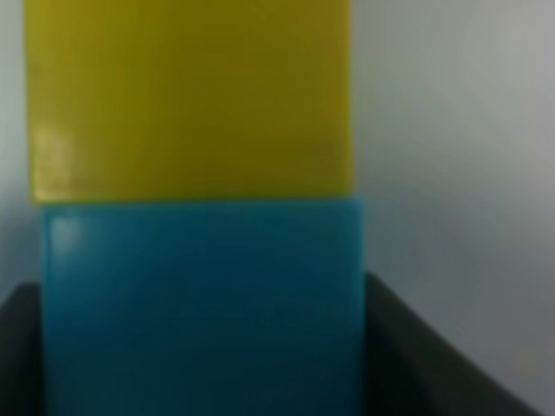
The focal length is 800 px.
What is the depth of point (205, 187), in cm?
11.3
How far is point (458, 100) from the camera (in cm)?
14.2
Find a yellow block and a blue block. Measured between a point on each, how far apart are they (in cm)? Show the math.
Yellow block: at (188, 38), depth ≈ 11.2 cm
Blue block: at (198, 289), depth ≈ 11.1 cm
Offset across the image ≈ 3.5 cm
Depth offset = 11.2 - 11.1 = 0.1 cm
Total distance = √(offset across the image² + depth offset²) = √(3.5² + 0.1²) = 3.5 cm
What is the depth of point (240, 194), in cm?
11.3
